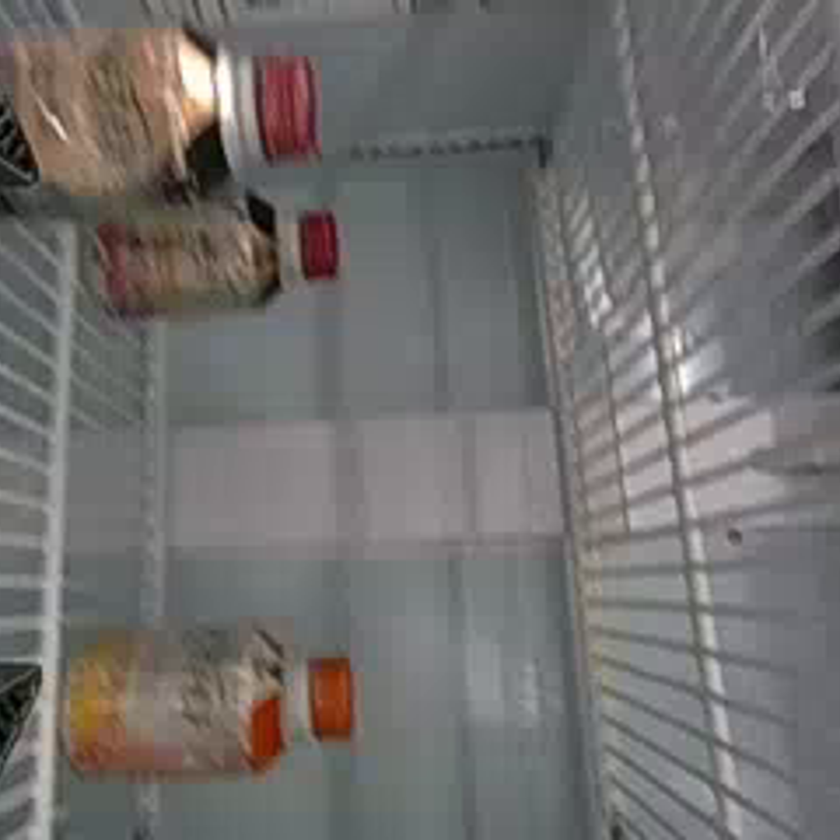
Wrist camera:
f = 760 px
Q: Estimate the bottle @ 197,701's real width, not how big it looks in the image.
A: 6.2 cm
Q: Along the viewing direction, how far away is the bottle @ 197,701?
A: 32.5 cm
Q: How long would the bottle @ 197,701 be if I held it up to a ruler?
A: 12.7 cm
